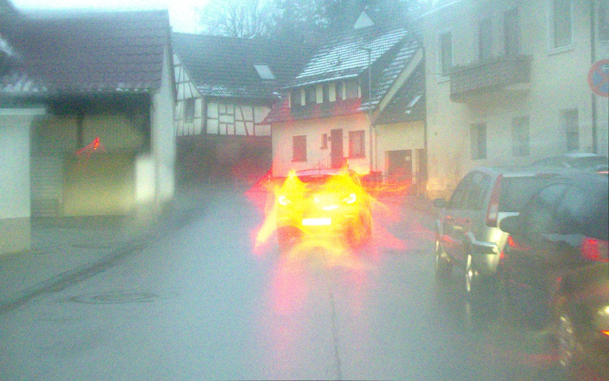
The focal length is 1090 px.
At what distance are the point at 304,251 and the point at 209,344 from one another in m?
10.4

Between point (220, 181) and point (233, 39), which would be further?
point (233, 39)

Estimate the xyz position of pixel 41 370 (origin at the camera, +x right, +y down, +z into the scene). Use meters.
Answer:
(-1.99, 1.40, 8.30)

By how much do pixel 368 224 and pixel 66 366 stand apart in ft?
37.9

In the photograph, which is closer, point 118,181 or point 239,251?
point 239,251

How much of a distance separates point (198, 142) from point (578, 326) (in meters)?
55.9

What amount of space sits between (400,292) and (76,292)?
4062mm

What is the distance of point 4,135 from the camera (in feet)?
57.3

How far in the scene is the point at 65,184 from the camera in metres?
30.7

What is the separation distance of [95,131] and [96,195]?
254 cm

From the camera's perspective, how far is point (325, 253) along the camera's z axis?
64.7 feet

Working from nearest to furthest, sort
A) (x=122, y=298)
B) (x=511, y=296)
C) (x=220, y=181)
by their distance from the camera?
(x=511, y=296)
(x=122, y=298)
(x=220, y=181)

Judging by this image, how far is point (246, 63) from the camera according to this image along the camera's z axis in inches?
2561

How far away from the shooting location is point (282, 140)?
62455 millimetres

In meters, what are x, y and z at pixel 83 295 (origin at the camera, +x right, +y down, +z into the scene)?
(-2.69, 1.33, 13.39)

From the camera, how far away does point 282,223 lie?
783 inches

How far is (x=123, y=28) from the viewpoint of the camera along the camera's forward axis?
30.1m

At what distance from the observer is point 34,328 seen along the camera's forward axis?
414 inches

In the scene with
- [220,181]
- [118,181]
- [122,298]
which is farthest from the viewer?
[220,181]

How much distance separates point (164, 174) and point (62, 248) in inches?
379

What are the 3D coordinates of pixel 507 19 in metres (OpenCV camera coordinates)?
(6.65, -5.41, 35.33)

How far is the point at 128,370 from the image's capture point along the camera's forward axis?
8.20m

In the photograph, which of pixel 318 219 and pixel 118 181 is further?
pixel 118 181
